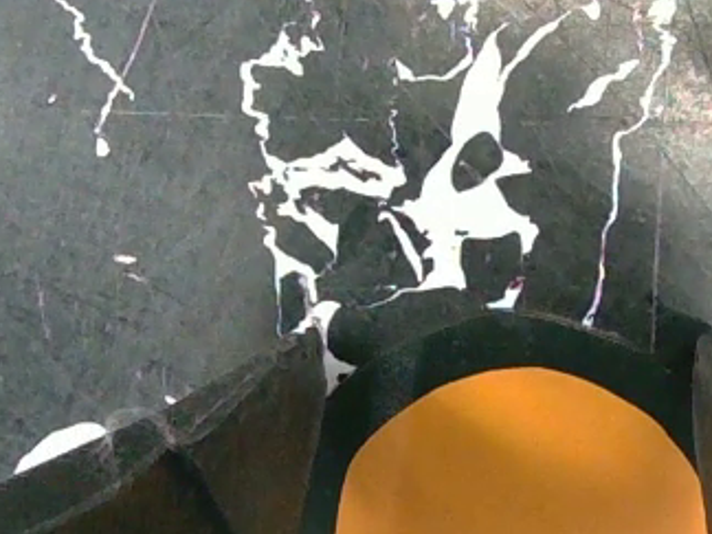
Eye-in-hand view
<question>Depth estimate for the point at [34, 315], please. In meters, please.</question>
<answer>~0.166 m</answer>
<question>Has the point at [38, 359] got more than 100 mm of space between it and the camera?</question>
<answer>yes</answer>
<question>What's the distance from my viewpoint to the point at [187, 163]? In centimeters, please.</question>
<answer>~15.6 cm</answer>
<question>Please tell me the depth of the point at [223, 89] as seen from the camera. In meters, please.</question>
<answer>~0.152 m</answer>
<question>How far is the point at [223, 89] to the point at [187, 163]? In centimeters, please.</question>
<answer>~1.3 cm</answer>
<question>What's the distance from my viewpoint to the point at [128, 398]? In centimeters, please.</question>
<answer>~16.5 cm</answer>
